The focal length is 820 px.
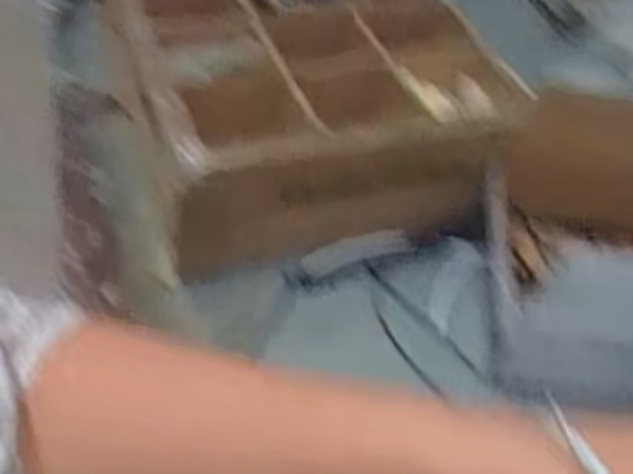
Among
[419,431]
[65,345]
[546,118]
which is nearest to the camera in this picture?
[419,431]

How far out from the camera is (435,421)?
0.294 meters

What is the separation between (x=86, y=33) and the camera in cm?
73.7

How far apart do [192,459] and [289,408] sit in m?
0.043

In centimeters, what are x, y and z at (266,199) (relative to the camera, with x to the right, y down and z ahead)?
(-3.5, -2.7, 57.1)

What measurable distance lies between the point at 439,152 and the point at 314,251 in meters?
0.115

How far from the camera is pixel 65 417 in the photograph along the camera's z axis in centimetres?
32.0

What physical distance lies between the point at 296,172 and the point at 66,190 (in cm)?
19.9

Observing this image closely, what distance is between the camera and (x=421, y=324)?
22.94 inches

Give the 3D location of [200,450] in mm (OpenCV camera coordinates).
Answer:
(-44, 81, 317)

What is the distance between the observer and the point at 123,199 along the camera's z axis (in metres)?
0.624

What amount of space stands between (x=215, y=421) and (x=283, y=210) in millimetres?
279

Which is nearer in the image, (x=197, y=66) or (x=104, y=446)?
(x=104, y=446)

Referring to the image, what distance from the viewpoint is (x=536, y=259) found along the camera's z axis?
2.027ft

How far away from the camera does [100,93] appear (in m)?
0.725

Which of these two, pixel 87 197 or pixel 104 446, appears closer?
pixel 104 446

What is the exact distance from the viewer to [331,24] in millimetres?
662

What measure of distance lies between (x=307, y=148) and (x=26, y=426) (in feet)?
0.978

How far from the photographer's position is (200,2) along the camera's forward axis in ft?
2.211

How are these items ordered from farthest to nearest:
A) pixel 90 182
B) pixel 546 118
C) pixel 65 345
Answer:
1. pixel 90 182
2. pixel 546 118
3. pixel 65 345

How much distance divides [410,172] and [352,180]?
43 mm

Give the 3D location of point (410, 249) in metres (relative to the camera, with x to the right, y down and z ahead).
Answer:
(0.070, 0.009, 0.622)

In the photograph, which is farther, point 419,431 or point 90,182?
point 90,182
